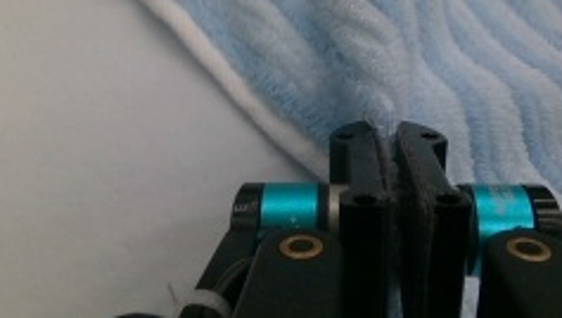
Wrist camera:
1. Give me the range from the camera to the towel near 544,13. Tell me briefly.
The range from the camera to the towel near 544,13 is 16.4 centimetres.
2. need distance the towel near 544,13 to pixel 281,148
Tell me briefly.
Taking depth into account, the towel near 544,13 and pixel 281,148 are 11.6 centimetres apart.
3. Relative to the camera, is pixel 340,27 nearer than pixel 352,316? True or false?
false
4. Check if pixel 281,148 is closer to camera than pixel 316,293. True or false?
false
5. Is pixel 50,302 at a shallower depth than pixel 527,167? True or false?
true
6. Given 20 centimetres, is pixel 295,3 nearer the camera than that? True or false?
true
